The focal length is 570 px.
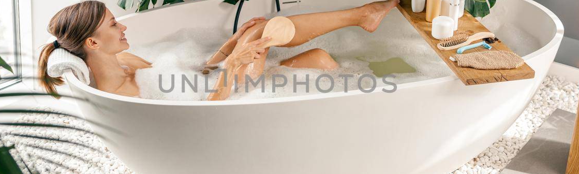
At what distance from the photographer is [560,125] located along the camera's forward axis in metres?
2.74

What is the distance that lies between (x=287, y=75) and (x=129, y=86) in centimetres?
66

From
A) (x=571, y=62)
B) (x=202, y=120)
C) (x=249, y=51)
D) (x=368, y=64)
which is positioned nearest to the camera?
(x=202, y=120)

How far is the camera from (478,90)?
196 cm

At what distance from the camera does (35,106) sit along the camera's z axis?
3.08 metres

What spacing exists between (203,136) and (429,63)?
1.29 metres

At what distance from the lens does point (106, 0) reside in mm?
2665

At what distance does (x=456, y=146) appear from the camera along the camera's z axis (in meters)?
2.14

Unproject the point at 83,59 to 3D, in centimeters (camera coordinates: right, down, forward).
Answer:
(-72, -9, 197)

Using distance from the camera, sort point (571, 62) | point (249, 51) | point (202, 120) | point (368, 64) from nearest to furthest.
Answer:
point (202, 120)
point (249, 51)
point (368, 64)
point (571, 62)

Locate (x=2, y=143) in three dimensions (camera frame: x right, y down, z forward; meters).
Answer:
(-0.40, 0.08, 0.78)

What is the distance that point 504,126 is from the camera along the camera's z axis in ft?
7.48

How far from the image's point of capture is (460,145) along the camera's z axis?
216 centimetres

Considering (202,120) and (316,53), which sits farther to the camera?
(316,53)

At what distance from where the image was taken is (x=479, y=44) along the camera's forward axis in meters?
2.09

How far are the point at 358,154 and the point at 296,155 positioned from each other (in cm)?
22

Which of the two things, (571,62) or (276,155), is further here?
(571,62)

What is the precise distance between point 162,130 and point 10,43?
1409 mm

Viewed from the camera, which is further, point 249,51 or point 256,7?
point 256,7

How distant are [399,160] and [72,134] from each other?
1629mm

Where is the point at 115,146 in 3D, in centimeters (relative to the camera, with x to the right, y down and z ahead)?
(-58, 20, 187)

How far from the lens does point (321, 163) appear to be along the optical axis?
1903 millimetres

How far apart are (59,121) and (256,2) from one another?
3.67 feet
